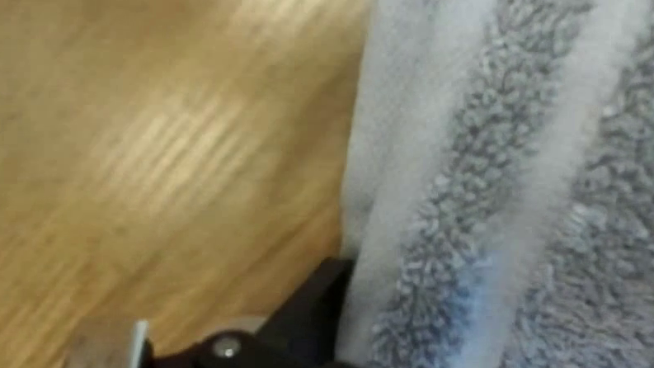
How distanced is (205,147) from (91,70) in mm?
36

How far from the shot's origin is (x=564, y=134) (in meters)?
0.129

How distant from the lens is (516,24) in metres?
0.128

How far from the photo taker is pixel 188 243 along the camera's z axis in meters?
0.168

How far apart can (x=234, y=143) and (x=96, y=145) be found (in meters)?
0.039

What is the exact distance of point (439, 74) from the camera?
135 millimetres

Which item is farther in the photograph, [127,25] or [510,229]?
[127,25]

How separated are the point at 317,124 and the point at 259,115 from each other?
0.016 metres

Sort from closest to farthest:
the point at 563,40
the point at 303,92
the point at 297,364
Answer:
the point at 297,364 < the point at 563,40 < the point at 303,92

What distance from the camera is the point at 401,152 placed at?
0.141 m

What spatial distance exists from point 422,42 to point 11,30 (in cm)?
10.8

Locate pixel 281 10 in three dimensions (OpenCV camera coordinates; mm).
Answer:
(-11, -42, 149)

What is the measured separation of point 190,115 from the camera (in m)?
0.161

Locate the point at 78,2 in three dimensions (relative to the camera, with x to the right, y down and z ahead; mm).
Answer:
(-62, -46, 164)

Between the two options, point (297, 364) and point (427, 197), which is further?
point (427, 197)

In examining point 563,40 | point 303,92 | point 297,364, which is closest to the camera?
point 297,364

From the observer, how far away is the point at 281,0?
0.149 m

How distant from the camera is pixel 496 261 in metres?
0.136

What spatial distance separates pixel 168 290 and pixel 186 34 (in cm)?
6.9

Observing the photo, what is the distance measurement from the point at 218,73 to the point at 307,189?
3.6cm

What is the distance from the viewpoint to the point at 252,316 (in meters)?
0.168

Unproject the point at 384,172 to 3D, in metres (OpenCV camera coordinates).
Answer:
(0.014, -0.003, 0.145)
